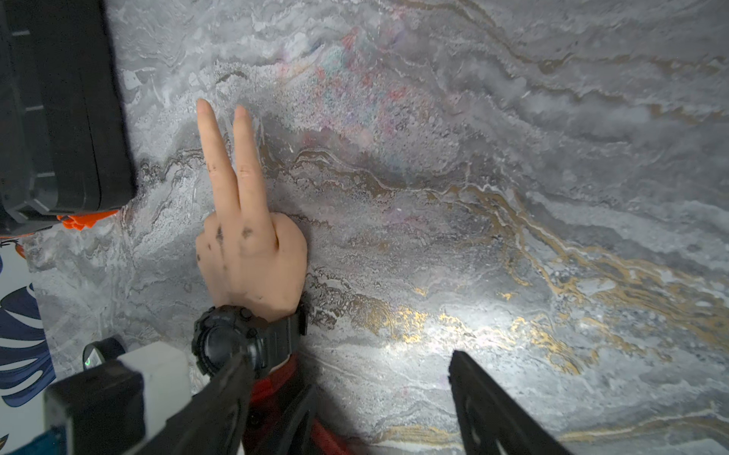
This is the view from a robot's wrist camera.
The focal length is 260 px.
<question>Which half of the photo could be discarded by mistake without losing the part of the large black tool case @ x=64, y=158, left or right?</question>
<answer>Right</answer>
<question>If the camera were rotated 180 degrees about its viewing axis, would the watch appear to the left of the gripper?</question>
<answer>No</answer>
